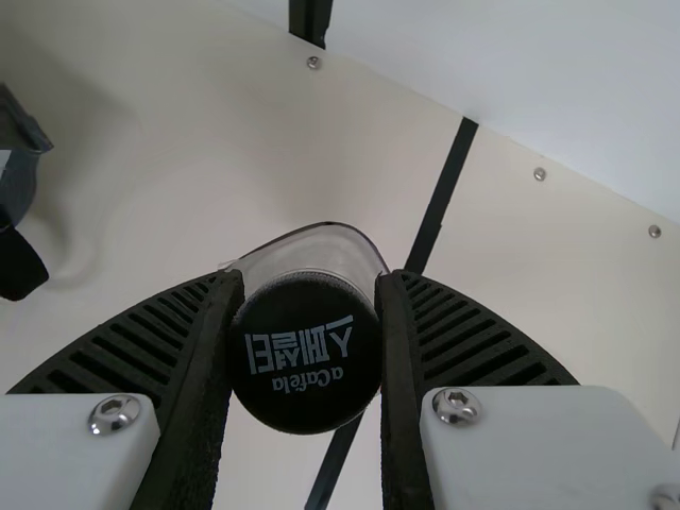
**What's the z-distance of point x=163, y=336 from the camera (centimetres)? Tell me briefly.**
Close to 9.0 centimeters.

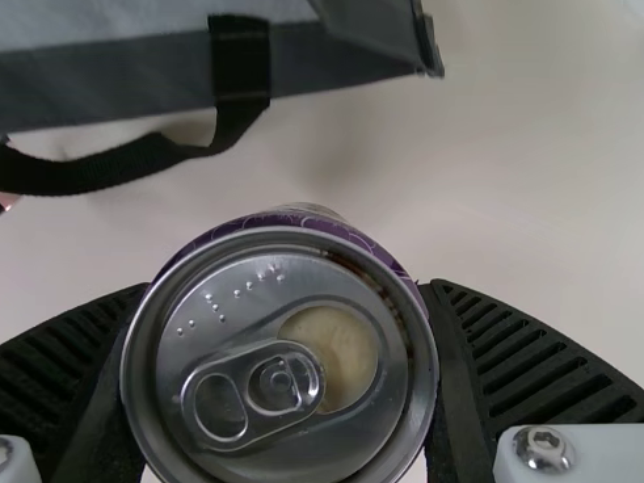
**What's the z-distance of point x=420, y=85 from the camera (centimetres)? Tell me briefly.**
Close to 34.4 centimeters.

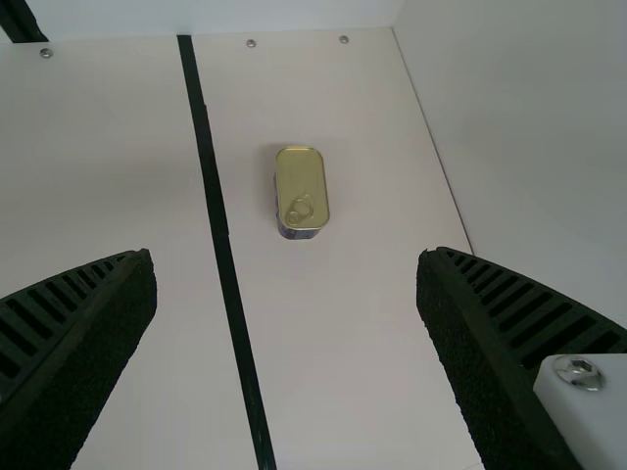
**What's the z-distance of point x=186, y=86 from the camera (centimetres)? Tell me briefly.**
Close to 49.9 centimeters.

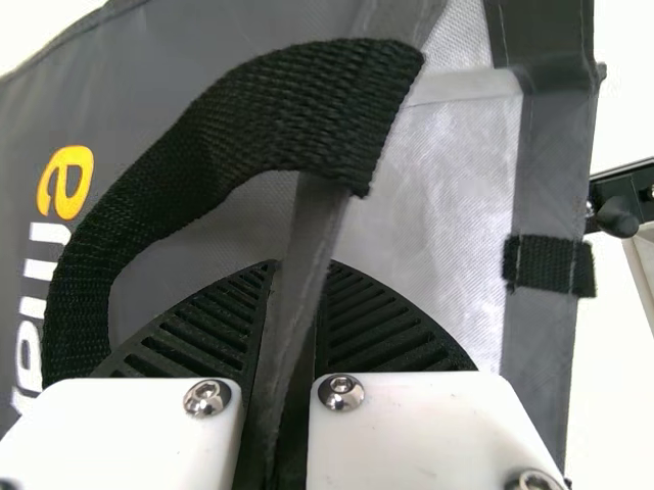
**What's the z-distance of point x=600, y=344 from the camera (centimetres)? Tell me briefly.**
Close to 45.2 centimeters.

